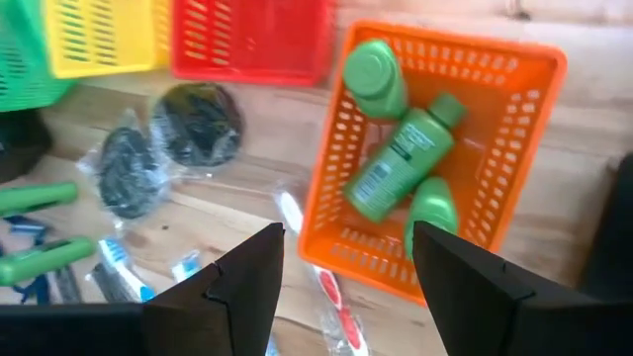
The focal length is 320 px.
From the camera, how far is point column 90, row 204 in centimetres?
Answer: Point column 90, row 204 sits about 35.9 cm away.
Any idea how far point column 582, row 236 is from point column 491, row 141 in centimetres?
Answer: Just about 8.4 cm.
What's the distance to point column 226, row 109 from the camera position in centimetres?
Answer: 27.0 cm from the camera.
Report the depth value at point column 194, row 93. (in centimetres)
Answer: Around 27.7 cm.
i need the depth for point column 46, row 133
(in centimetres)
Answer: The camera is 35.6 cm from point column 46, row 133.
